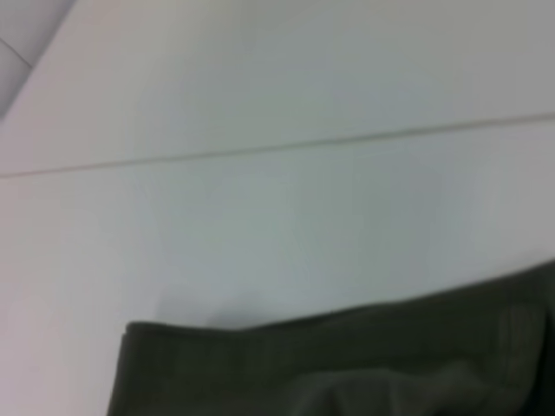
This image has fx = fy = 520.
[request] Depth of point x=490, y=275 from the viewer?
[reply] From the viewpoint of this photo, point x=490, y=275 is 0.263 m away.
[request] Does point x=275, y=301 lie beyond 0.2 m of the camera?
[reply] Yes.
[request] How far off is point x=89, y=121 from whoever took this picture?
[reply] The z-distance from the camera to point x=89, y=121 is 0.584 m.
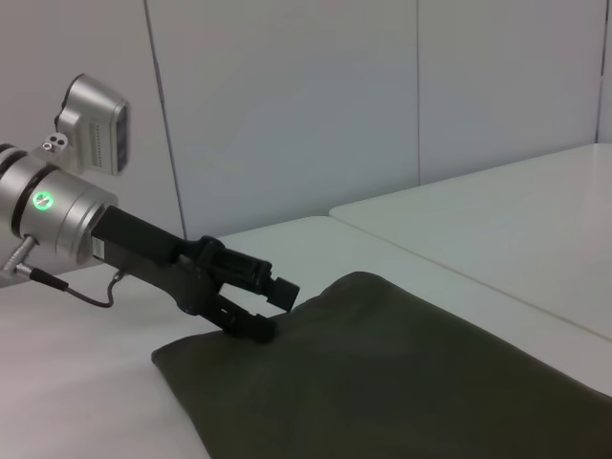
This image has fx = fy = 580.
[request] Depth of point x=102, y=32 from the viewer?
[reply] From the viewpoint of this photo, point x=102, y=32 is 0.658 m away.
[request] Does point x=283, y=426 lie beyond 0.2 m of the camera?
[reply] Yes.
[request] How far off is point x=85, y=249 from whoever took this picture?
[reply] The z-distance from the camera to point x=85, y=249 is 0.450 m.
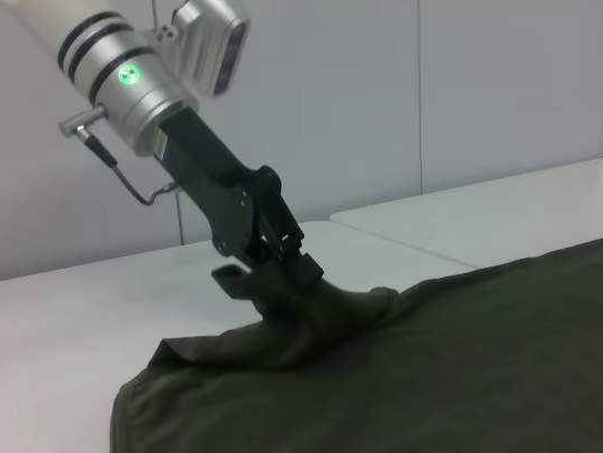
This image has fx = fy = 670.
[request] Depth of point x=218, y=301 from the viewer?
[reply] From the viewpoint of this photo, point x=218, y=301 is 0.637 m away.
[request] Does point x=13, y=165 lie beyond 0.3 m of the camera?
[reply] Yes.
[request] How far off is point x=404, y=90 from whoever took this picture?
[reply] The z-distance from the camera to point x=404, y=90 is 0.986 m.
